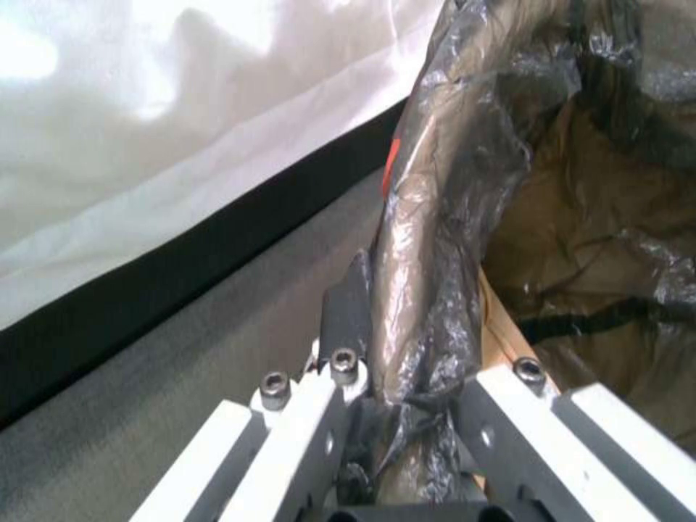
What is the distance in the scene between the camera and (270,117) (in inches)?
6.69

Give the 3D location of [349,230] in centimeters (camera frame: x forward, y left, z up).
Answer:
(41.6, -0.3, 2.9)

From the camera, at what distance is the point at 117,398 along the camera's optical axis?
9.61 inches

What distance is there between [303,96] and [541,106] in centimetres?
10.6

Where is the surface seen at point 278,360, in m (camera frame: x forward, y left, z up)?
(0.383, 0.073, -0.077)

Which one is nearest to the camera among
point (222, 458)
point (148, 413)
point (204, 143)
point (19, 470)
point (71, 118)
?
point (222, 458)

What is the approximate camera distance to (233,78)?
0.144 metres

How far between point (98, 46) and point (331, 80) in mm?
108

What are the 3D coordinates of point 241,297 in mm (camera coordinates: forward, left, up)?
(330, 97, -23)

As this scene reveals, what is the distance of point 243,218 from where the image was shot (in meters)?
0.296

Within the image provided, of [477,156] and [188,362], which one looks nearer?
[477,156]

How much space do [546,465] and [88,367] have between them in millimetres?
256

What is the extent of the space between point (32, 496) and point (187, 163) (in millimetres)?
201

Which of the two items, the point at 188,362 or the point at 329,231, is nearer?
the point at 188,362

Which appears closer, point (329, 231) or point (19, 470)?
point (19, 470)

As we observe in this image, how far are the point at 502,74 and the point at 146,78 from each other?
0.389ft

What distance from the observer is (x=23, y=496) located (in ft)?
0.706

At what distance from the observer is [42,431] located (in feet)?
0.689

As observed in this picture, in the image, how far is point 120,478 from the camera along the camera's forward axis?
10.67 inches

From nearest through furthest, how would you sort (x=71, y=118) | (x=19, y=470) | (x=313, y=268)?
(x=71, y=118) < (x=19, y=470) < (x=313, y=268)

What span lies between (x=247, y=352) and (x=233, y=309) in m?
0.034

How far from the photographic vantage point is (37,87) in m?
0.099

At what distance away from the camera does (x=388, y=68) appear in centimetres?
21.9
